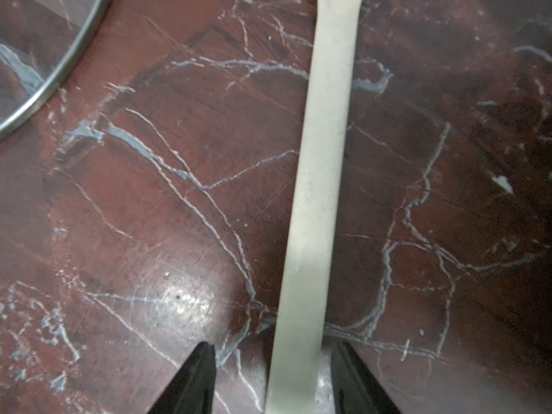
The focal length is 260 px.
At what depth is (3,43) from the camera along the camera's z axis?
108 millimetres

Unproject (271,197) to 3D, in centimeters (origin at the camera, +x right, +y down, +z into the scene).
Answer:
(-0.2, -0.4, 11.3)

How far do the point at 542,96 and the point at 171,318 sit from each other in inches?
7.17

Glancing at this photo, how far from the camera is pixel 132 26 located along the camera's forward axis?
0.11 m

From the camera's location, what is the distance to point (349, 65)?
0.334 ft

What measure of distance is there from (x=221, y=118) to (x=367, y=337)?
0.357 feet

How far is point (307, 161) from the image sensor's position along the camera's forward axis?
0.10m

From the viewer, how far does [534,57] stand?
0.370ft

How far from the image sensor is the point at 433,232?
0.12m

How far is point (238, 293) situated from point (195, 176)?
51mm

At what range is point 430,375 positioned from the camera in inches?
4.62

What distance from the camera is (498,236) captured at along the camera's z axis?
11.5 centimetres

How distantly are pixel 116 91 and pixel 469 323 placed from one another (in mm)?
179

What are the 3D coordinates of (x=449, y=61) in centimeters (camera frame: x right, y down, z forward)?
(7.3, -5.7, 11.2)

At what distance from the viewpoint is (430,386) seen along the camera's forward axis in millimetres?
118

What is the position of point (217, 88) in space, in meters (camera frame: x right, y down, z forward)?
(-0.025, -0.047, 0.111)

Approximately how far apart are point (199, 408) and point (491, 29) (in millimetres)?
172

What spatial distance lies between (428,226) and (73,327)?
0.16 meters
